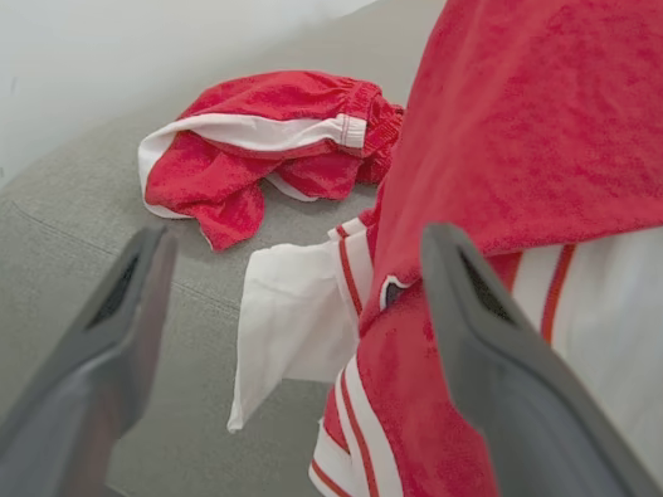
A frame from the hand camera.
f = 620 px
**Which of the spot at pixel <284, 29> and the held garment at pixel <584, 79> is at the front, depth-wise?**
The held garment at pixel <584, 79>.

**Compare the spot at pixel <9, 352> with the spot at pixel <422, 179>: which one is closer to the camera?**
The spot at pixel <422, 179>.

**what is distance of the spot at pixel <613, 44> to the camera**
Approx. 0.173 meters.

